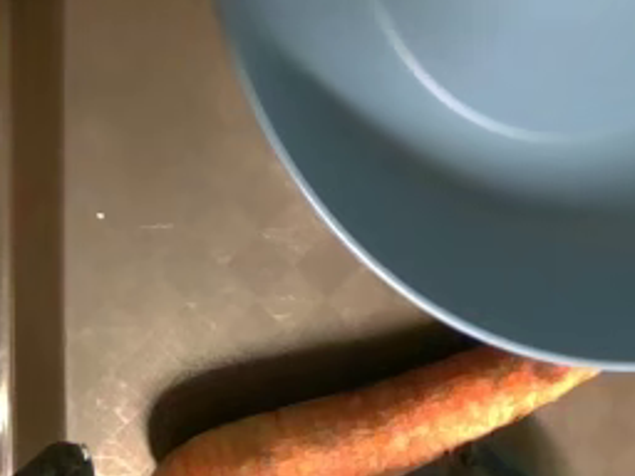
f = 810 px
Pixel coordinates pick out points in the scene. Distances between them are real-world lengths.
If I drew a straight line from the spot at (179, 308) to the spot at (256, 445), how long would it be? A rough figure will do. Reply in plain English.
Answer: About 38 millimetres.
What is the depth value of the spot at (631, 385)? A rough figure will do. Reply in plain English.
Answer: I'd estimate 239 millimetres.
how far is it the spot at (569, 293) to the spot at (618, 115)
A rough figure will do. Reply in plain English.
Answer: 57 millimetres or so.
